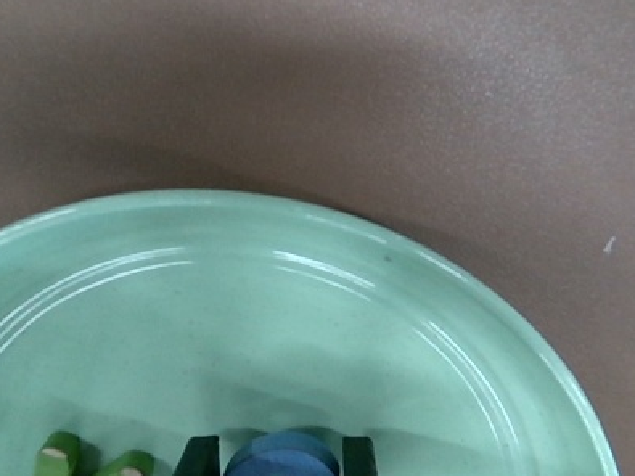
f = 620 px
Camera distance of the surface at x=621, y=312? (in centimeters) 15.8cm
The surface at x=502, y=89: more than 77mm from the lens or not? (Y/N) Y
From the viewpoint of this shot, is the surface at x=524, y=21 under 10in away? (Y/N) Y
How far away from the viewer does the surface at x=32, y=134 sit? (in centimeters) 15.1cm
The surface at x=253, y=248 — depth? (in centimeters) 14.7cm
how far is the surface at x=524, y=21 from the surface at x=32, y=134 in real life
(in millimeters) 119mm
